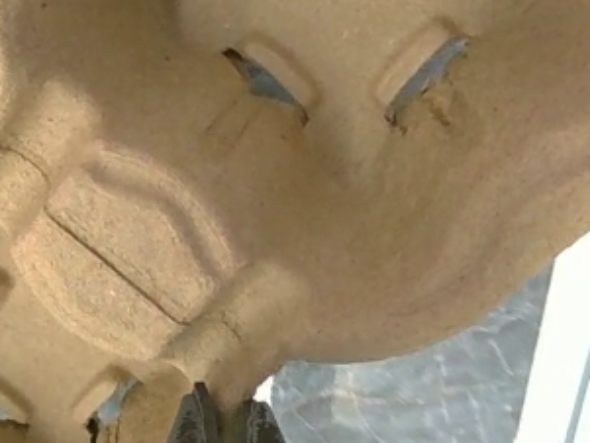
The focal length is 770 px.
Can you tell me which is farther away, the point at column 512, row 208 or the point at column 165, row 375? Answer: point at column 165, row 375
How far would I have to move to get from the point at column 512, row 208 to the point at column 130, row 210 in a straight line? Answer in inches. Answer: 2.4
How far does the point at column 118, row 206 lie from the point of view of this shot? Answer in inches. Answer: 5.1
Length of the straight line joining the point at column 118, row 206 and the point at column 53, row 218? Answer in inches. Answer: 0.5
Could you estimate how far the point at column 430, row 416 is from the camera? Answer in inches. Answer: 9.2
